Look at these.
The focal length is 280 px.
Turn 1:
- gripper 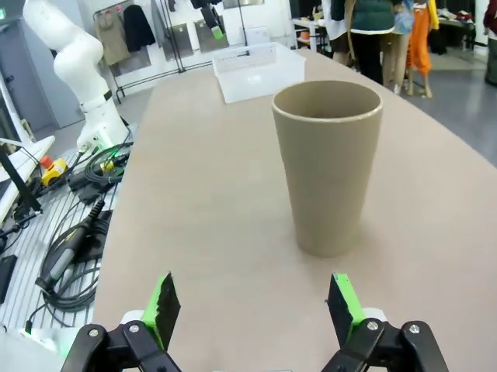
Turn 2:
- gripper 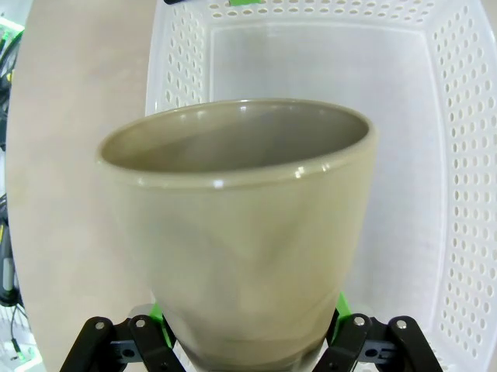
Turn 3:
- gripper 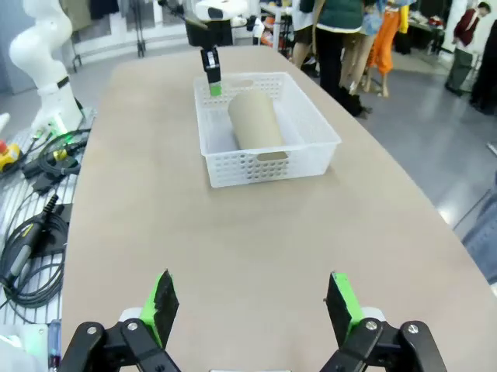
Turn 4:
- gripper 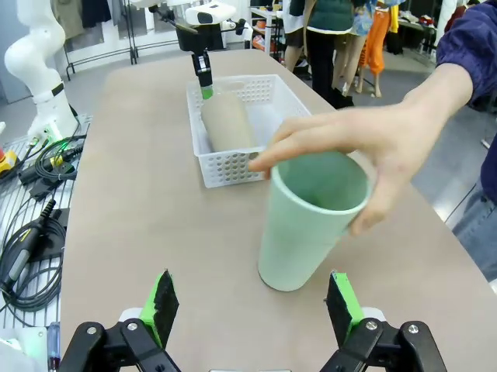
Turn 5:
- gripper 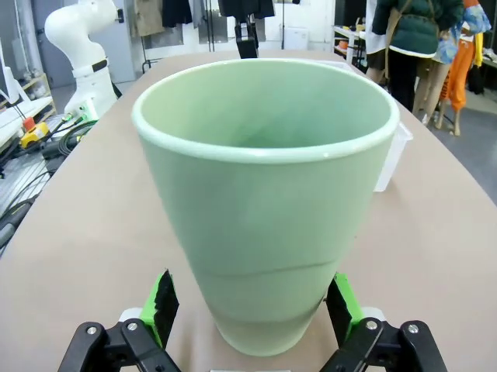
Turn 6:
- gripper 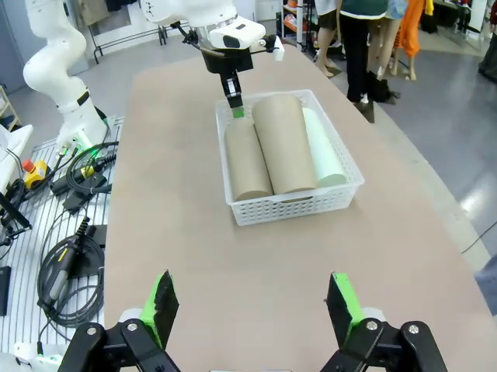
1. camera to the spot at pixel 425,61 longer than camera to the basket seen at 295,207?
yes
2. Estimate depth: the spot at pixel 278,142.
The image puts the spot at pixel 278,142 at a depth of 41.0 centimeters.
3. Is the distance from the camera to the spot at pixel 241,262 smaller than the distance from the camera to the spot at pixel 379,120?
yes
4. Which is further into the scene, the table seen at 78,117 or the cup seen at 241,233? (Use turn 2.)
Out of the table seen at 78,117 and the cup seen at 241,233, the one further from the camera is the table.
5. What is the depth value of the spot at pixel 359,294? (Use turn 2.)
The spot at pixel 359,294 appears at a camera distance of 19.4 centimeters.
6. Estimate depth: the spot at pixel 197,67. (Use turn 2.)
The spot at pixel 197,67 has a depth from the camera of 18.8 centimeters.
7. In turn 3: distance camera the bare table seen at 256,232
The bare table seen at 256,232 appears at a camera distance of 38.4 centimeters.
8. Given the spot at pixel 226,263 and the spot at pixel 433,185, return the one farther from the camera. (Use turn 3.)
Of the spot at pixel 226,263 and the spot at pixel 433,185, the one with the larger depth is the spot at pixel 433,185.
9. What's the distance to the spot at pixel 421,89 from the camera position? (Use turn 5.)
Seen from the camera, the spot at pixel 421,89 lies at a depth of 179.1 centimeters.
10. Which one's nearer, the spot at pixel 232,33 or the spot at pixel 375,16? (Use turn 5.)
For the spot at pixel 232,33 versus the spot at pixel 375,16, closer to the camera is the spot at pixel 375,16.
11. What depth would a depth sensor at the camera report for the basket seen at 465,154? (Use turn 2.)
The camera depth at the basket seen at 465,154 is 15.8 centimeters.
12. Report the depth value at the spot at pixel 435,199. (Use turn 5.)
The camera depth at the spot at pixel 435,199 is 27.8 centimeters.
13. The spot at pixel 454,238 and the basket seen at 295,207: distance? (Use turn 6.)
In the real scene, the spot at pixel 454,238 and the basket seen at 295,207 are separated by 140.9 centimeters, point to point.
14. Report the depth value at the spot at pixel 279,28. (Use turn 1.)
The spot at pixel 279,28 is at a depth of 362.7 centimeters.
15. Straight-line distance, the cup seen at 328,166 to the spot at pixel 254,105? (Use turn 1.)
Between the cup seen at 328,166 and the spot at pixel 254,105, the distance is 44.5 centimeters.
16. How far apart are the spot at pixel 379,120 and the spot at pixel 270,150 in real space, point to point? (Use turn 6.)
As the crow flies, the spot at pixel 379,120 to the spot at pixel 270,150 is 191.5 centimeters.
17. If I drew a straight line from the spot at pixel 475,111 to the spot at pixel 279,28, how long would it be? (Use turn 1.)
distance from the spot at pixel 475,111 to the spot at pixel 279,28 is roughly 288.4 centimeters
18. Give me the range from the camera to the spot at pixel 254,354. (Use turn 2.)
The image puts the spot at pixel 254,354 at a depth of 8.3 centimeters.
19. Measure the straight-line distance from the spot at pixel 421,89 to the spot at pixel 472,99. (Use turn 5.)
The straight-line distance between the spot at pixel 421,89 and the spot at pixel 472,99 is 247.2 centimeters.
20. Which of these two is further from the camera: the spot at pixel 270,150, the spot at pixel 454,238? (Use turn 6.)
Depth comparison of the spot at pixel 270,150 and the spot at pixel 454,238: the farther is the spot at pixel 454,238.
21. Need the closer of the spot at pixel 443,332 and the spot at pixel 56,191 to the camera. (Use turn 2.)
Weighing the spot at pixel 443,332 against the spot at pixel 56,191 for camera distance, the nearer is the spot at pixel 443,332.
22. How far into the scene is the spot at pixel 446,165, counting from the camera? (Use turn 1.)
Measured from the camera, the spot at pixel 446,165 is 35.2 centimeters away.
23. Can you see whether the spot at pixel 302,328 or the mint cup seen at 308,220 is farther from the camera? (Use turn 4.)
Of the spot at pixel 302,328 and the mint cup seen at 308,220, the camera is farther from the spot at pixel 302,328.
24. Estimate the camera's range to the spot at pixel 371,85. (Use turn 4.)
The estimated depth of the spot at pixel 371,85 from the camera is 284.1 centimeters.
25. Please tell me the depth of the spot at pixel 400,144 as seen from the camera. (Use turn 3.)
The spot at pixel 400,144 is at a depth of 204.3 centimeters.
